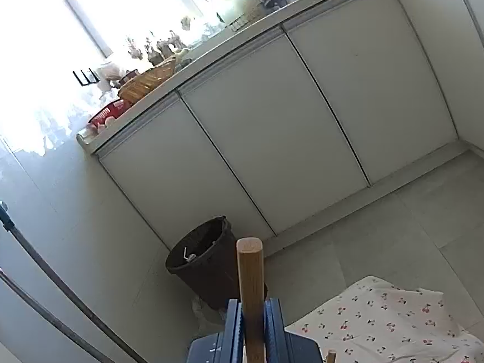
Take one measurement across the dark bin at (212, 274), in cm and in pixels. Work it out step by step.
Real size: about 21.2 cm
Opposite edges: (190, 287), (236, 241)
Size in the image = sqrt((236 - 190)^2 + (287 - 241)^2) = 65 px
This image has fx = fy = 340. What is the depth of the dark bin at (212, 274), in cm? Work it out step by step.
Depth = focal length * real size / size in the image = 340 * 21.2 / 65 = 110.9 cm
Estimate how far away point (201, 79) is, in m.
1.04
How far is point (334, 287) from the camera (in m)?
1.03
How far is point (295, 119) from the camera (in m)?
1.09
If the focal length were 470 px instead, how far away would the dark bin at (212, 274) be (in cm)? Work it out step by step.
Depth = focal length * real size / size in the image = 470 * 21.2 / 65 = 153.3 cm
